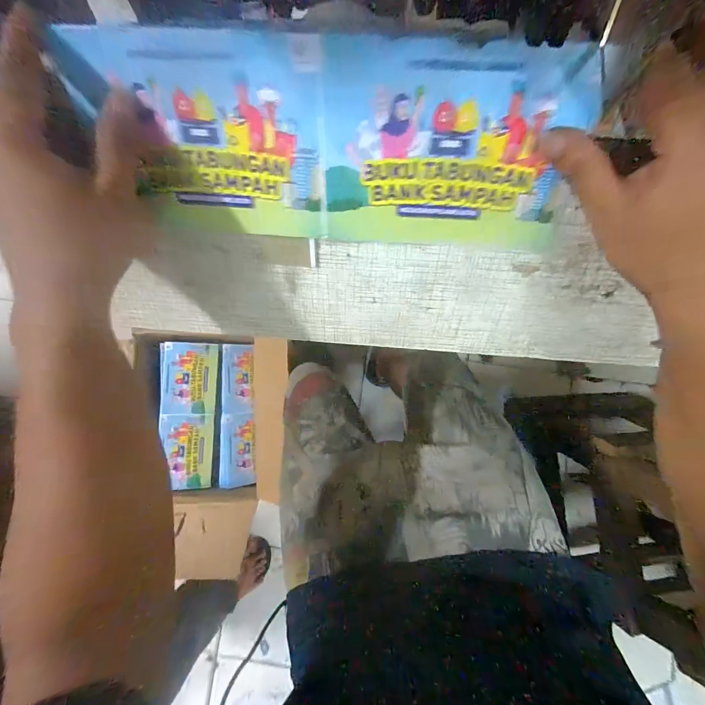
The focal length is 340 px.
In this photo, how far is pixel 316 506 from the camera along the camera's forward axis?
429mm

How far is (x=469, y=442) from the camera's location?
435 mm

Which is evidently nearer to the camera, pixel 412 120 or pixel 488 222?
pixel 412 120

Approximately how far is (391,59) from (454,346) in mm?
209

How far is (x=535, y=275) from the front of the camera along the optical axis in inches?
10.19

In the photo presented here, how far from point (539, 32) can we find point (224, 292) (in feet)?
0.854

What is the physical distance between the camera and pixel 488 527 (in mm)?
383

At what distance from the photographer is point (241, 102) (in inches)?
7.85

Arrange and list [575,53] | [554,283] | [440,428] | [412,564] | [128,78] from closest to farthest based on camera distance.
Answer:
[575,53] < [128,78] < [554,283] < [412,564] < [440,428]

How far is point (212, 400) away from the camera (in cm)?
75.1

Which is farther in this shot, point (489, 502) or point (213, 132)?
point (489, 502)

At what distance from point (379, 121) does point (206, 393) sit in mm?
683

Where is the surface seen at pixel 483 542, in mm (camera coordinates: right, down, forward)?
(145, 210, 378)

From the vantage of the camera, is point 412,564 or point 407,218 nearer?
point 407,218

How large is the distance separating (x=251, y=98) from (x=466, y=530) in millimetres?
435

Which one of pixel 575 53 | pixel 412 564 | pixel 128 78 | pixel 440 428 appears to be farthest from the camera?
pixel 440 428

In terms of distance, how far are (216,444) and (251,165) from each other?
0.656 meters

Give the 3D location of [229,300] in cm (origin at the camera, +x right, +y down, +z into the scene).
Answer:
(-10.7, -4.5, 29.8)

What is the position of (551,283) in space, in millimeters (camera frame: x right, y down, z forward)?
(152, -53, 262)

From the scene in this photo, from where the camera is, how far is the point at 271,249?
10.25 inches

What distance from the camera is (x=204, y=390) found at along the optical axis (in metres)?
0.748

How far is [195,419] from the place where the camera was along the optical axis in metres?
0.736

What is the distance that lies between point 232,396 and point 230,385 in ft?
0.079
